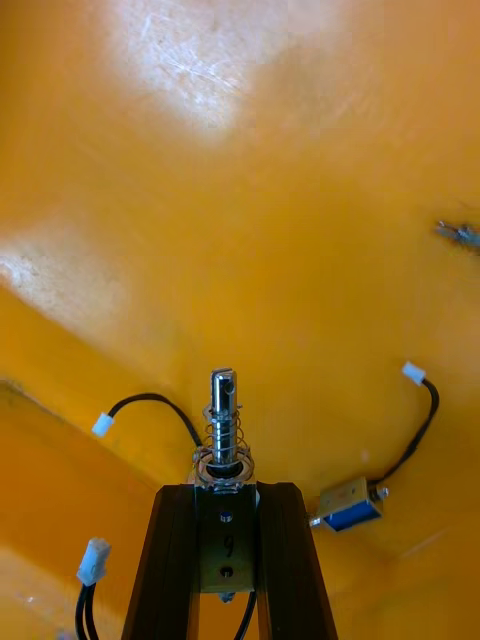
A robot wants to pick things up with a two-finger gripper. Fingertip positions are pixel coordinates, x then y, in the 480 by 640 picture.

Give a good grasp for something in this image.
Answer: [[378, 402], [457, 338]]

